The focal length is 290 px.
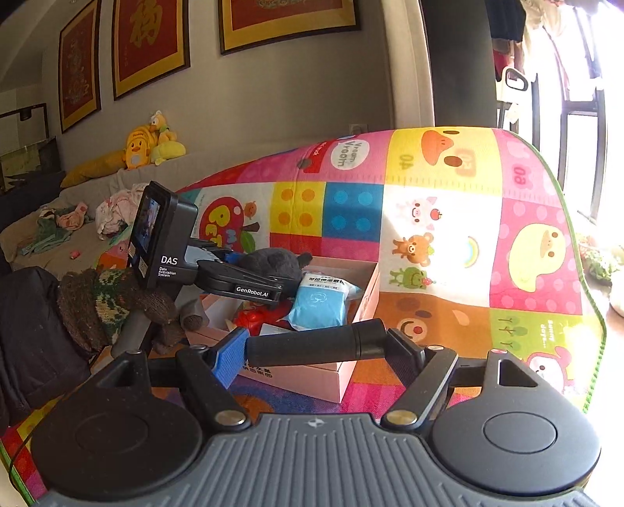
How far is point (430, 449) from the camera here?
0.155ft

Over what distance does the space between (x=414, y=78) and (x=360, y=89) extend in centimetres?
62.6

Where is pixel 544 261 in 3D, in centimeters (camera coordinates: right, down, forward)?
(39.3, -0.4, 38.8)

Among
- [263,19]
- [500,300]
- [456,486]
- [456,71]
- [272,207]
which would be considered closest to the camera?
[456,486]

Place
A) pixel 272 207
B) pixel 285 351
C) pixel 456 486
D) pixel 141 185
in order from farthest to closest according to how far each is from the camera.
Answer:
pixel 141 185 > pixel 272 207 > pixel 285 351 > pixel 456 486

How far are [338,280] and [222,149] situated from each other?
108.0 centimetres

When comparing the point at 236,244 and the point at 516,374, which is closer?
the point at 516,374

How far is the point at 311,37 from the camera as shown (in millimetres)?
1019

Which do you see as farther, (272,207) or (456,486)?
(272,207)

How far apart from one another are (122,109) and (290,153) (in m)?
1.64

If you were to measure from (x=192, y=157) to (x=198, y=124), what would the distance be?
0.27 metres

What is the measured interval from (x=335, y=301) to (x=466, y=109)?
83.0 cm

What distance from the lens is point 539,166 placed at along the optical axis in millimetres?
367

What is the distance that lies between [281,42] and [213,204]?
102.4cm

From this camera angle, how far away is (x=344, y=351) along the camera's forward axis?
0.13 meters

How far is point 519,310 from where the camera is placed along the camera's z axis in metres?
0.39

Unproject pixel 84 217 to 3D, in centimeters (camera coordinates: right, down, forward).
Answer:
(-152.4, -30.3, 144.8)

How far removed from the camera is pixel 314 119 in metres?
1.20

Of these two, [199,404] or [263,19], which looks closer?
[199,404]

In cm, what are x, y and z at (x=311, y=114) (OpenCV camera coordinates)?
(-2.2, -67.4, 119.4)

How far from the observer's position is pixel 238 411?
2.31 inches

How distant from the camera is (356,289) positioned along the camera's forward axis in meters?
0.36

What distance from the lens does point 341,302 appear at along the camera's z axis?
1.076ft
